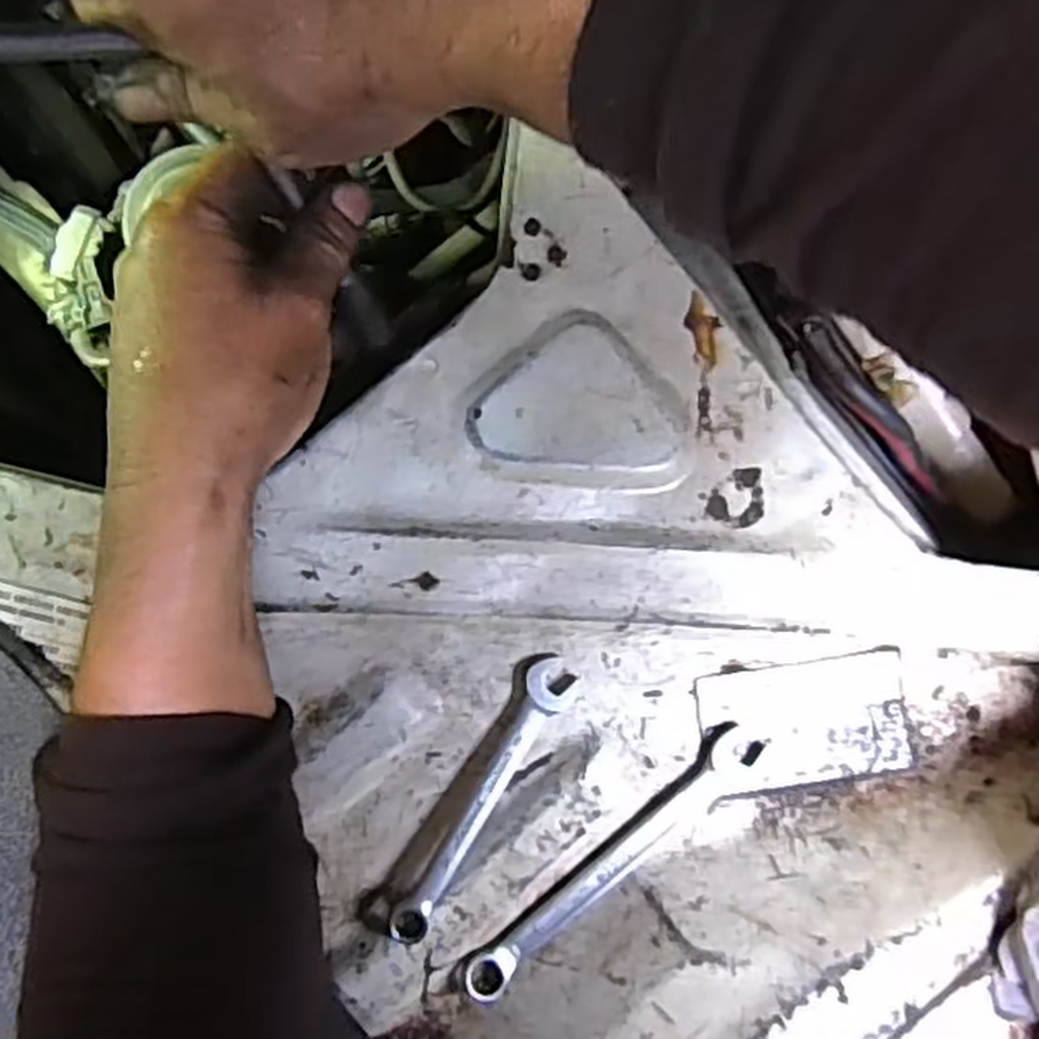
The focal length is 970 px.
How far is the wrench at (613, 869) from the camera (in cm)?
41.1
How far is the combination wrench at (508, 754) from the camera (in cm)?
40.2
